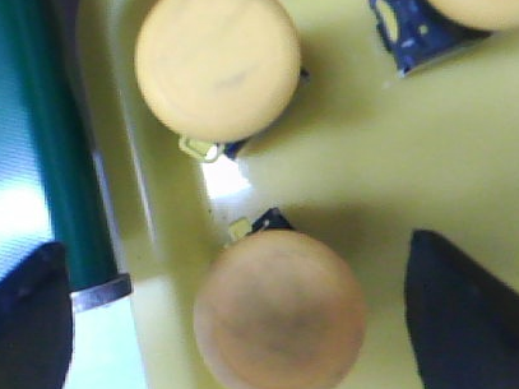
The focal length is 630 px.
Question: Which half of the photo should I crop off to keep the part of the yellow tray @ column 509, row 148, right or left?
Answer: Left

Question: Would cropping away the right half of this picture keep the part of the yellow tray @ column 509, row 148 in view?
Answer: No

